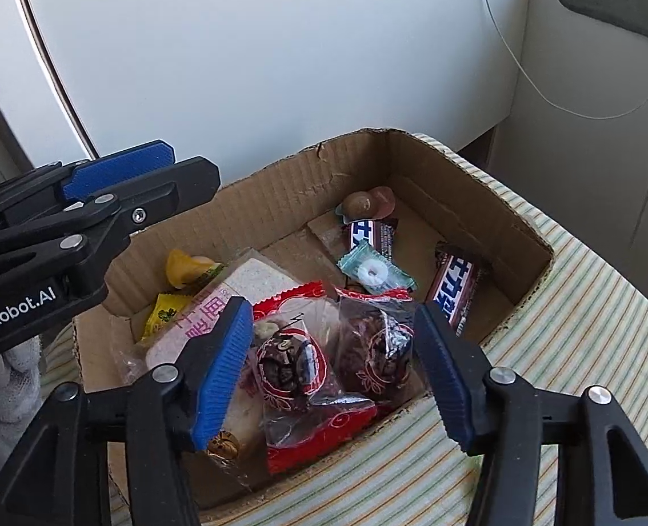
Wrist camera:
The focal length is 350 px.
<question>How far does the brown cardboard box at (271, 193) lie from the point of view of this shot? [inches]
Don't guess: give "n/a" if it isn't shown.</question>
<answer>9.5 in</answer>
